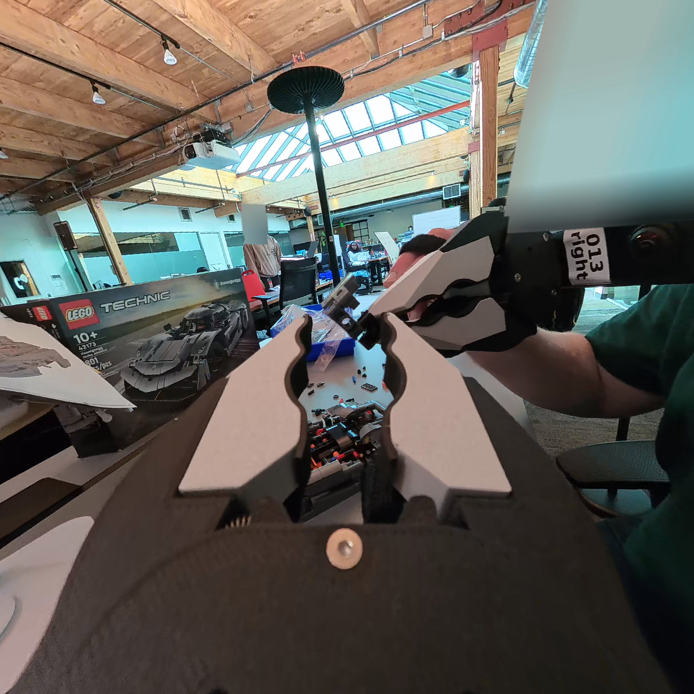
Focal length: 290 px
From the camera, how far is the partly built car chassis @ (345, 431) (m)? Number only.
Answer:
0.377
What's the length of the vector from the partly built car chassis @ (345, 431) to the sub-assembly @ (342, 300) (m)? Number only.
Answer:
0.264
How far away does the lego box @ (150, 338) sit from the point where this was shot (m)? Number only.
Answer:
0.534
